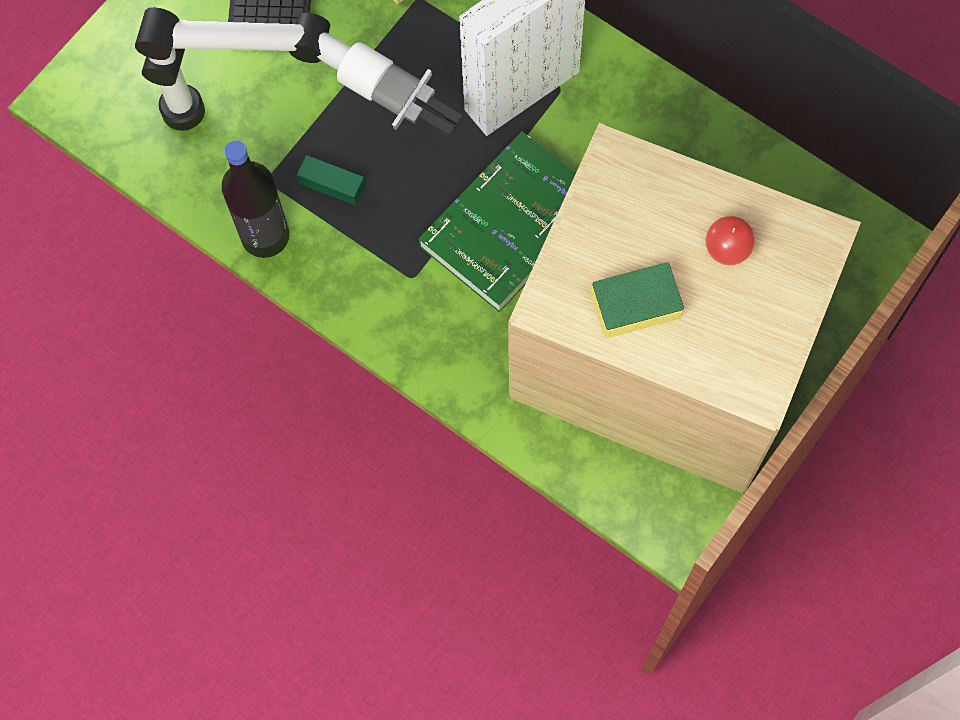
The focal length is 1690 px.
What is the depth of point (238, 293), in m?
3.366
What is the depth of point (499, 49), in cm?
244.2
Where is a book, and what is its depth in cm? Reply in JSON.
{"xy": [501, 221], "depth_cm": 259.1}
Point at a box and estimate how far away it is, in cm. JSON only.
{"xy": [517, 55], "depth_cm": 249.9}
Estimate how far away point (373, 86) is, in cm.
253.5
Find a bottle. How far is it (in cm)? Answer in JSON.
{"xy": [254, 203], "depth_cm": 243.3}
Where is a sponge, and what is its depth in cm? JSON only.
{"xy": [637, 300], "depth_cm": 219.3}
